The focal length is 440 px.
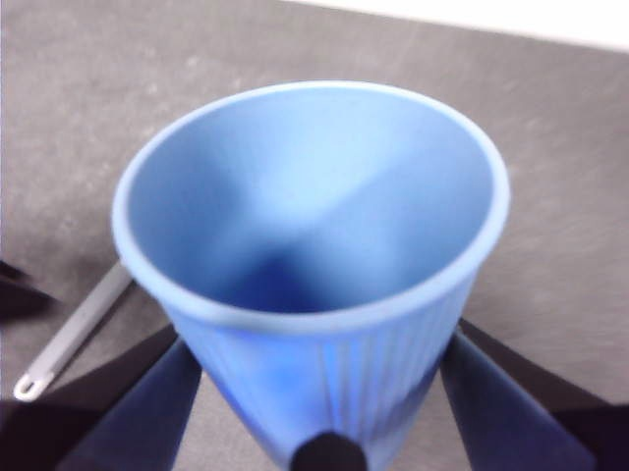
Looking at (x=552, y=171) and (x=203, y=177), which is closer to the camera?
(x=203, y=177)

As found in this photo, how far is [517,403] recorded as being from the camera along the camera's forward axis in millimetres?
87

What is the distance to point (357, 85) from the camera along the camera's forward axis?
11.2cm

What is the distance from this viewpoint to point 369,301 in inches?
5.98

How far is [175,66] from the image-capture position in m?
0.56

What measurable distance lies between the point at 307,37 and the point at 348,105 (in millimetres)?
532

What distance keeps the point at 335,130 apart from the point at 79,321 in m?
0.30

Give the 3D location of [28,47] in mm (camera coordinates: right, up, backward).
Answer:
(-395, 251, -594)

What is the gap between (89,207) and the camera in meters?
0.42

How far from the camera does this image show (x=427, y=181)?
0.360 ft

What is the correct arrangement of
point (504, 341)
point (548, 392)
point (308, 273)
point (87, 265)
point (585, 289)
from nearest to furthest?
point (548, 392) → point (308, 273) → point (504, 341) → point (585, 289) → point (87, 265)

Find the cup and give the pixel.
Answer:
(314,226)

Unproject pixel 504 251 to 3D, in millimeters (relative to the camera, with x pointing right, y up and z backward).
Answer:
(156, -15, -380)

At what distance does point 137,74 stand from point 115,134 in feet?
0.37

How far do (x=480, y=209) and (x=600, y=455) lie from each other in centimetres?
4.4

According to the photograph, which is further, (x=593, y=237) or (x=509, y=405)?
(x=593, y=237)

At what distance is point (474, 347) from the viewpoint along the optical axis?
104 mm

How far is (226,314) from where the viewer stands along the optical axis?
6.3 centimetres
